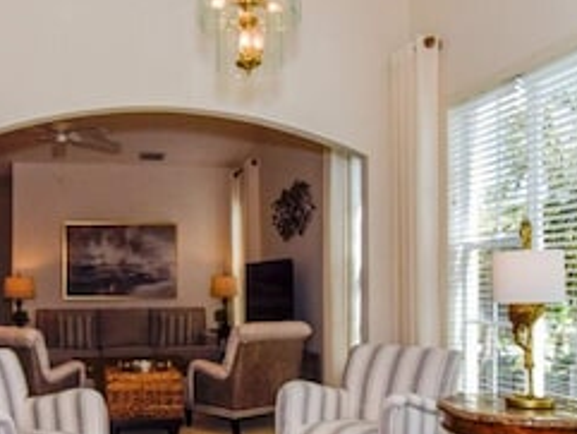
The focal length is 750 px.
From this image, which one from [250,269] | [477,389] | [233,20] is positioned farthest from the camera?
[250,269]

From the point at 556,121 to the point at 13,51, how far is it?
3.01 metres

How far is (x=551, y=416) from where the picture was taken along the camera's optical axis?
314cm

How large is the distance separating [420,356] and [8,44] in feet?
9.87

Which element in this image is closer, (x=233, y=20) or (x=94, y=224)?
(x=233, y=20)

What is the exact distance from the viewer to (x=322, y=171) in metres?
6.90

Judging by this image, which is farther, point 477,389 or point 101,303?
point 101,303

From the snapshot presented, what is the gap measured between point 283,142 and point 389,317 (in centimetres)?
294

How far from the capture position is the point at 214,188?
31.7ft

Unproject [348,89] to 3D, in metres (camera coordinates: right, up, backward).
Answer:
(0.36, 0.81, -5.10)

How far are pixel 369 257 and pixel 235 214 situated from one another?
454 cm

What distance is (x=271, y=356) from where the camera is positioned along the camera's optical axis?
6005 mm

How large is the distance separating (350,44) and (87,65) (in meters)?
1.74

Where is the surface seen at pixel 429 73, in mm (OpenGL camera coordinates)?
(835, 861, -4888)

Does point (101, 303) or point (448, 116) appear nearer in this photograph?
point (448, 116)

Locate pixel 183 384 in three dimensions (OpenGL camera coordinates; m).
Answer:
(-0.86, -1.36, -5.88)

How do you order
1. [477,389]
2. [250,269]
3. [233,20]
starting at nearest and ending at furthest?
[233,20], [477,389], [250,269]

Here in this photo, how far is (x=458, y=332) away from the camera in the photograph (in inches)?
189

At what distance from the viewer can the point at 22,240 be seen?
8930 mm

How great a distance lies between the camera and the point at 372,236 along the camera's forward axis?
16.9 feet

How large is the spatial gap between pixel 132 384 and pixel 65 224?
384 centimetres

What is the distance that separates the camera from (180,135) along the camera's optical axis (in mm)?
7729

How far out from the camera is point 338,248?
661cm
